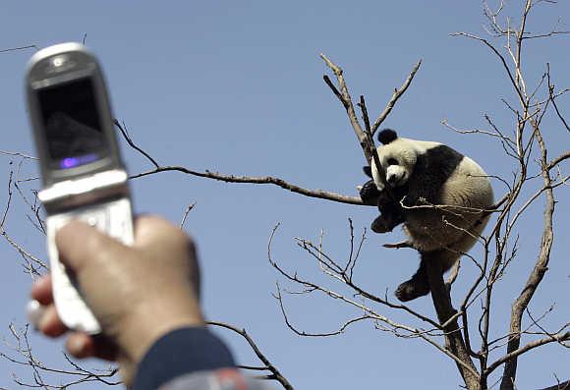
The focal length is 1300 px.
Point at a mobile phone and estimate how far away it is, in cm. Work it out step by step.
Location: (77, 160)
Endpoints: (67, 44), (90, 333)
Size in the image = sqrt((90 - 67)^2 + (333 - 44)^2) = 290 px
Actual size: about 17.1 cm
Distance = focal length * actual size / size in the image = 1300 * 17.1 / 290 = 76.7 cm
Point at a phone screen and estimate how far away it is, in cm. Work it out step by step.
Location: (72, 123)
Endpoints: (65, 83), (79, 165)
Size in the image = sqrt((79 - 65)^2 + (165 - 83)^2) = 83 px
Actual size: about 4.9 cm
Distance = focal length * actual size / size in the image = 1300 * 4.9 / 83 = 76.7 cm
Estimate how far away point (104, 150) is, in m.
0.75
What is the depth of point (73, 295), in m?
0.72
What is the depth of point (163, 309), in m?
0.66
